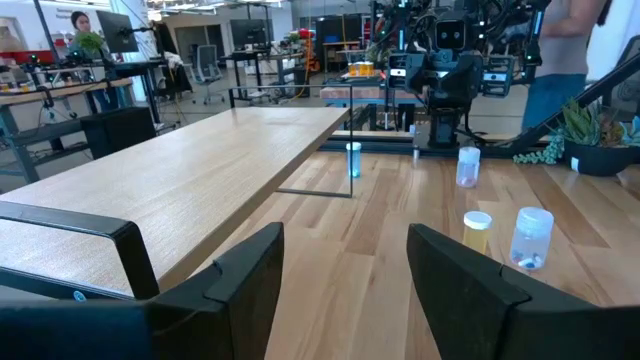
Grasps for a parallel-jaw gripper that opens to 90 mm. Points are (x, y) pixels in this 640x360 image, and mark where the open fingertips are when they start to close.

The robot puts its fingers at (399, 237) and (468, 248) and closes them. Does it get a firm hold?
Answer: No

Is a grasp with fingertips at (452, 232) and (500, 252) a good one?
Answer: Yes

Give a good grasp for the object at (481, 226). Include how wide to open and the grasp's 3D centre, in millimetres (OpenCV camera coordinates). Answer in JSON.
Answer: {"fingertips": [[451, 237], [498, 246]], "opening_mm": 48, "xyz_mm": [165, 64, 351]}

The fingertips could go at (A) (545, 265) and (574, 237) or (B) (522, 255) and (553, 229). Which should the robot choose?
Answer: B

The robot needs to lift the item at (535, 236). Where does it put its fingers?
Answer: [[503, 231], [560, 245]]

